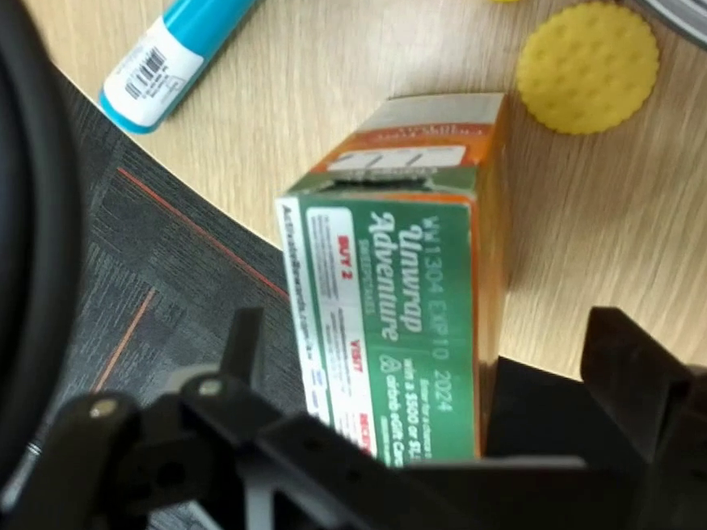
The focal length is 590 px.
The z-distance from the camera to the round wooden table located at [678, 213] is 24.4 centimetres.
The camera sees the yellow cracker-like disc located at [588, 66] at a depth of 22.6 centimetres.
Between pixel [127, 464] and pixel [329, 131], the more distant from the lens is pixel [329, 131].
The vector from the blue tube located at [177, 53] to the yellow cracker-like disc located at [588, 66] has a length of 15.9 centimetres.
The estimated depth of the blue tube located at [177, 53] from the camera is 23.7 centimetres.
The vector from pixel [514, 351] to the round wooden table located at [678, 213] has a length of 9.1 centimetres.
The z-distance from the camera to pixel [433, 438] is 16.7 centimetres.
In camera coordinates, pixel [675, 193] has a depth of 24.1 centimetres.
